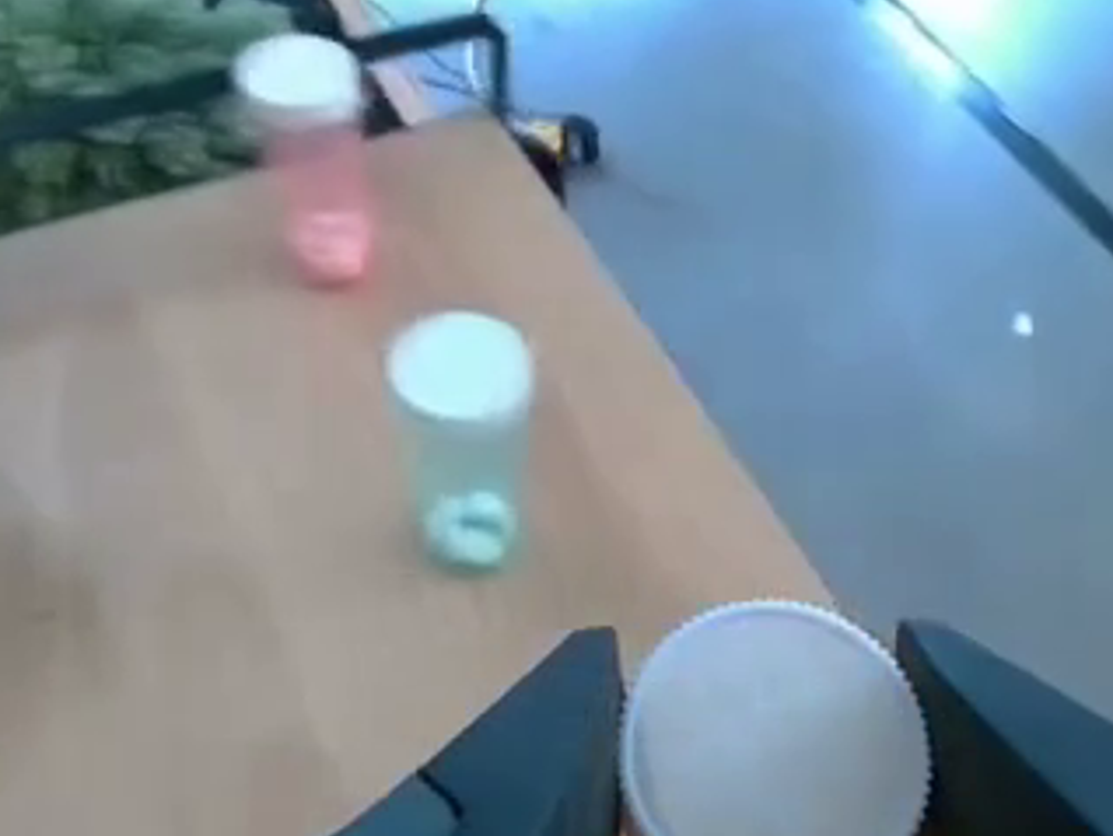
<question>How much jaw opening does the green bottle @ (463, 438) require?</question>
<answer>2.3 centimetres</answer>
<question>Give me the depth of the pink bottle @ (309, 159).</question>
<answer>27.2 centimetres</answer>
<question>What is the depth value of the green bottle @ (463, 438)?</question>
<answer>21.5 centimetres</answer>
